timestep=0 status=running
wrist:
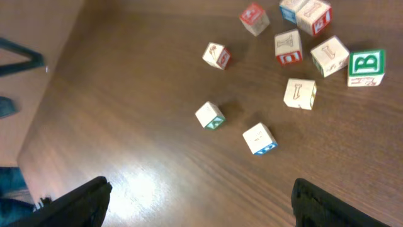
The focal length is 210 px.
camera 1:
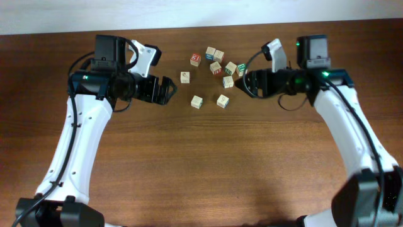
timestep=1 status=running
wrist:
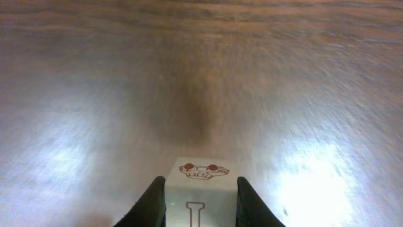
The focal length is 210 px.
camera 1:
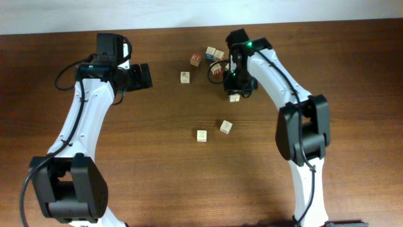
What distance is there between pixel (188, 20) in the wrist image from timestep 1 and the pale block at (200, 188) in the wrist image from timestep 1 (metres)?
roughly 0.084 m
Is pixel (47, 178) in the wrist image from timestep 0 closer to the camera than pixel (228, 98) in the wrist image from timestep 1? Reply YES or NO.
NO
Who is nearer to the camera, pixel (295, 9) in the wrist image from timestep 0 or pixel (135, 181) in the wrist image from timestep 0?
pixel (295, 9) in the wrist image from timestep 0
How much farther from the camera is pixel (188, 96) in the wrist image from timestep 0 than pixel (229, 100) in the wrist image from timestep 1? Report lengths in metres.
0.267 m
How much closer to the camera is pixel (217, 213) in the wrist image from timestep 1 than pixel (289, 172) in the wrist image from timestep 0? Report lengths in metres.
0.178 m
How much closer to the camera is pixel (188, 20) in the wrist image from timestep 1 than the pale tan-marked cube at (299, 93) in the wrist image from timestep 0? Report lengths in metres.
0.142 m
